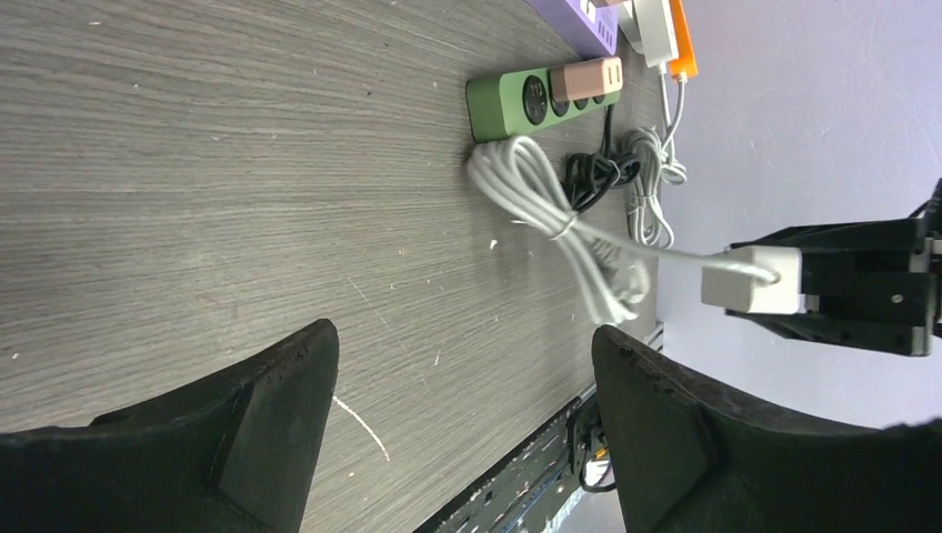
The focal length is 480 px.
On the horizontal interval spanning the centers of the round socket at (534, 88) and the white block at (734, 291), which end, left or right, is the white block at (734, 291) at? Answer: right
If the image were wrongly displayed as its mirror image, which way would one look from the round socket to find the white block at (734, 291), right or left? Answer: left
